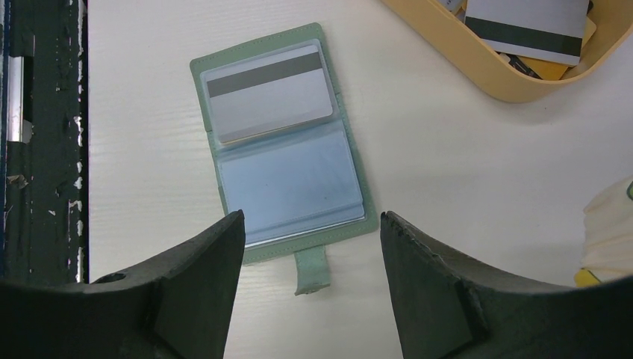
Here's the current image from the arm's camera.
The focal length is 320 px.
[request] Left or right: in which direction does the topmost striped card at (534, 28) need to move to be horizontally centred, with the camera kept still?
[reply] left
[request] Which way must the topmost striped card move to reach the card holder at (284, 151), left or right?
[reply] left
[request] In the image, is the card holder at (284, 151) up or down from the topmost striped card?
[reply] down
